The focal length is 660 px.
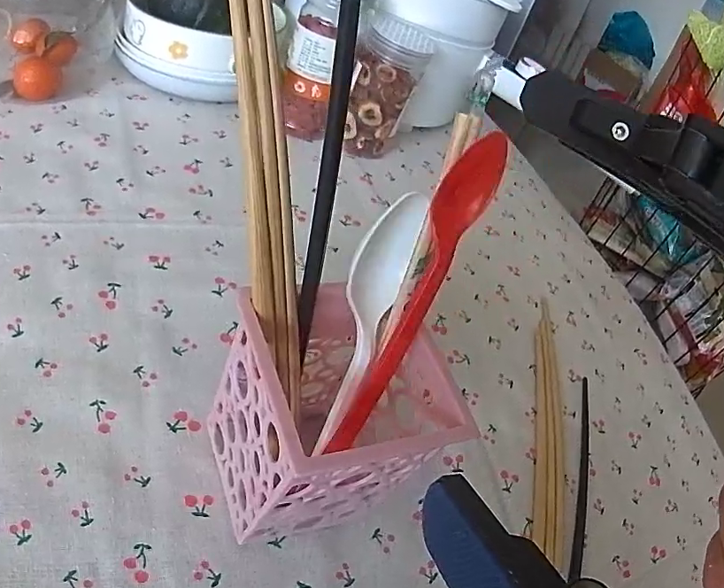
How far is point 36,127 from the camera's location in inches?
14.01

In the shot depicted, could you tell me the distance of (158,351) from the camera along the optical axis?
0.28 meters

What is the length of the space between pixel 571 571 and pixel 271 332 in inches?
9.66

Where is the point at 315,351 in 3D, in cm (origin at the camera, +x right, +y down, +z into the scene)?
(-2.1, 2.6, 24.7)

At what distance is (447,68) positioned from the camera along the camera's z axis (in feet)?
1.64

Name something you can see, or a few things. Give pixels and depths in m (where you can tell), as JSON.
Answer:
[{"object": "white spoon", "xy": [374, 298], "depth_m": 0.219}, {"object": "black chopstick", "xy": [335, 85]}, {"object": "pink perforated utensil holder", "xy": [339, 429], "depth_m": 0.222}, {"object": "red spoon", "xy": [434, 272]}]

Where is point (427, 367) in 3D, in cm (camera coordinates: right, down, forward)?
(2.7, 2.9, 21.8)

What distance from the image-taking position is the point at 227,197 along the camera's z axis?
38.6cm

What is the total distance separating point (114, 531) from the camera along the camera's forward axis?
20.9 centimetres

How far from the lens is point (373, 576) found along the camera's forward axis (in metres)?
0.25

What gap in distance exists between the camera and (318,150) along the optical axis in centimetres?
47.4

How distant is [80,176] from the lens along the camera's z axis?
1.121ft

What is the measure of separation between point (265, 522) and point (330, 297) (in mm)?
96

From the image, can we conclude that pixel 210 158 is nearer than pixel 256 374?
No

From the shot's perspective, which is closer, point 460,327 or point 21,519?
point 21,519

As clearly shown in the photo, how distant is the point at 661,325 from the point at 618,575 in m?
0.43

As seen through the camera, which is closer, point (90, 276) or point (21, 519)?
point (21, 519)

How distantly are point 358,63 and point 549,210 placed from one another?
270 millimetres
